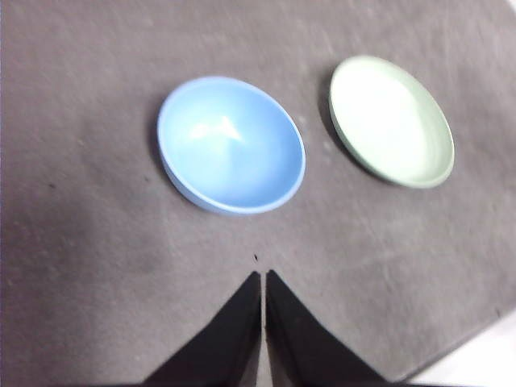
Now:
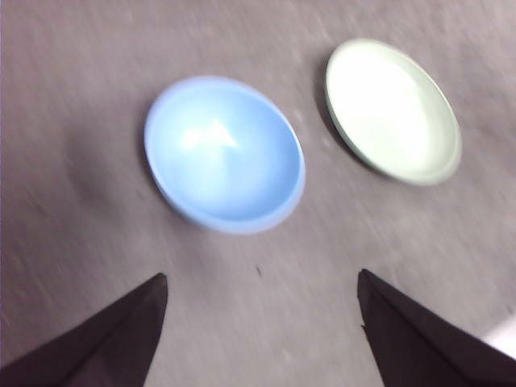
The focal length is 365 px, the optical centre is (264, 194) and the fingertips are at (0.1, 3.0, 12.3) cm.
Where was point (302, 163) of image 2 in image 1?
[304, 160]
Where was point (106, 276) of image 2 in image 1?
[111, 251]
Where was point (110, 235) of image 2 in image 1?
[117, 215]
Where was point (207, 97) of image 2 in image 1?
[217, 93]
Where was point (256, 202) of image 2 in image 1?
[258, 192]
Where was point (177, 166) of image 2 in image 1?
[186, 154]
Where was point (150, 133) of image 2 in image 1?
[161, 122]
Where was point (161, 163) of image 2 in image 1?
[171, 149]
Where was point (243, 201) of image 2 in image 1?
[245, 191]
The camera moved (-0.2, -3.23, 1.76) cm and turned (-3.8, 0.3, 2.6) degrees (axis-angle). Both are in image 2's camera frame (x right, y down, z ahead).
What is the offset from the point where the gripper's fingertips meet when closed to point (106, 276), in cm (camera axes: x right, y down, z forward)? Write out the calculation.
In image 1: (111, 251)
Lens distortion: small
With the camera's turn undone = (111, 251) rotated by (3.8, -0.3, -2.6) degrees = (112, 233)
Disparity in y = 233 - 276 = -43 px
Pixels from centre = 233 - 194 = 39 px
Depth = (focal length * move down - pixels from centre * move ahead) / disparity = (365 * (-3.23) - 39 * 1.76) / (-43) = (-1178.95 - 68.64) / (-43) = -1247.59 / (-43) = 29.0 cm
Right of the camera = (x - centre x) * depth / focal length = (106 - 264) * 29.0 / 365 = -12.6 cm
Down from the camera = (y - centre y) * depth / focal length = (276 - 194) * 29.0 / 365 = 6.5 cm
From the fingertips = (right, down, depth) - fingertips = (-12.6, 6.5, 29.0) - (0.1, 3.0, 12.3) = (-12.7, 3.5, 16.7) cm
If I closed now, would that point be between the fingertips? no
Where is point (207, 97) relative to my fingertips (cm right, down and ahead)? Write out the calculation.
In image 1: (217, 93)
Lens distortion: small
With the camera's turn undone = (217, 93) rotated by (3.8, -0.3, -2.6) degrees = (209, 69)
Disparity in y = 69 - 97 = -28 px
Pixels from centre = 69 - 194 = -125 px
Depth = (focal length * move down - pixels from centre * move ahead) / disparity = (365 * (-3.23) - (-125) * 1.76) / (-28) = (-1178.95 - (-220)) / (-28) = -958.95 / (-28) = 34.2 cm
Right of the camera = (x - centre x) * depth / focal length = (207 - 264) * 34.2 / 365 = -5.3 cm
Down from the camera = (y - centre y) * depth / focal length = (97 - 194) * 34.2 / 365 = -9.1 cm
From the fingertips = (right, down, depth) - fingertips = (-5.3, -9.1, 34.2) - (0.1, 3.0, 12.3) = (-5.4, -12.1, 21.9) cm
If I closed now, would that point be between the fingertips? no
